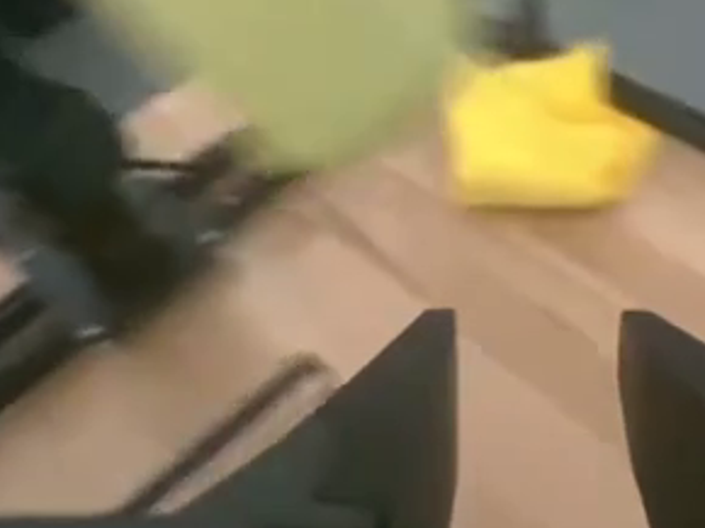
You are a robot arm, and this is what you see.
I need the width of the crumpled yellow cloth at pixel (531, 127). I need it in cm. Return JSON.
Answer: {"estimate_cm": 16}
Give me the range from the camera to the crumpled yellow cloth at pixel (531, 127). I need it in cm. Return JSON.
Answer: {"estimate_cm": 63}
